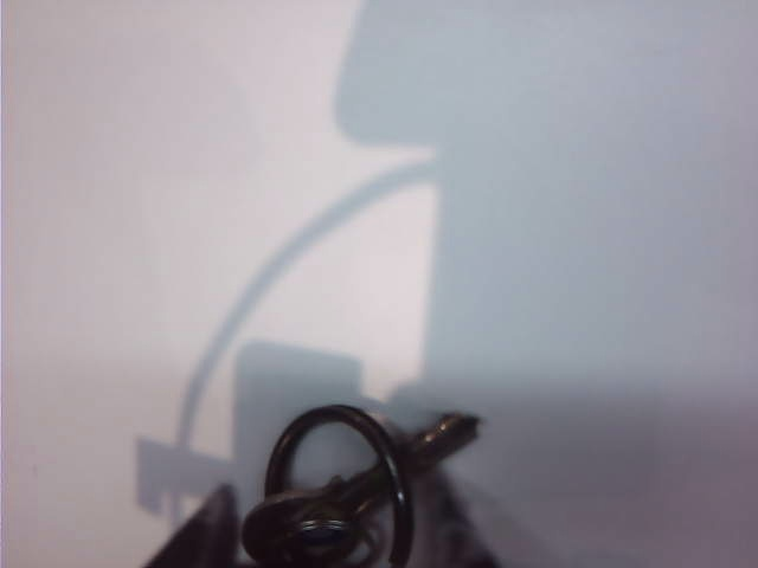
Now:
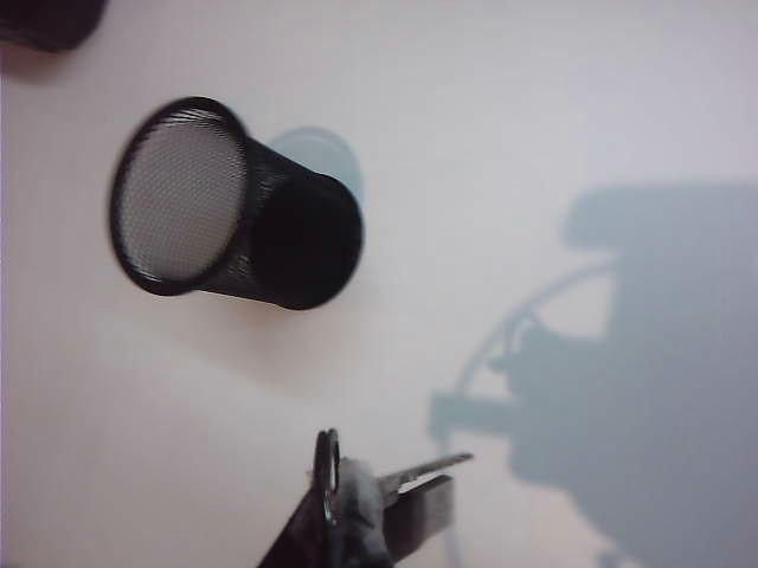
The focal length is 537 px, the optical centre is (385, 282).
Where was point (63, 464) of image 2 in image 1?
out of view
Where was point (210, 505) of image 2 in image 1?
out of view
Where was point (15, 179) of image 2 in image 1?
out of view
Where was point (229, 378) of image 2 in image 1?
out of view
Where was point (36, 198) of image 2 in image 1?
out of view
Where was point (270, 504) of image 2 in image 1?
out of view
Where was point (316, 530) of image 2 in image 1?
on the gripper
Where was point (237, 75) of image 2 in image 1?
out of view
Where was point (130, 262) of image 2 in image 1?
out of view
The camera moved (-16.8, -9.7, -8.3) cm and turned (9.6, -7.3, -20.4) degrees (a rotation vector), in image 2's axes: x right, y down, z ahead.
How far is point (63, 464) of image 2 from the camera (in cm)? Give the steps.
Same point in image 1: out of view, so can't triangulate
Estimated depth ≈ 39.7 cm
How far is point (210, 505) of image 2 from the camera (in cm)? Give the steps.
Same point in image 1: out of view, so can't triangulate
Estimated depth ≈ 32.8 cm
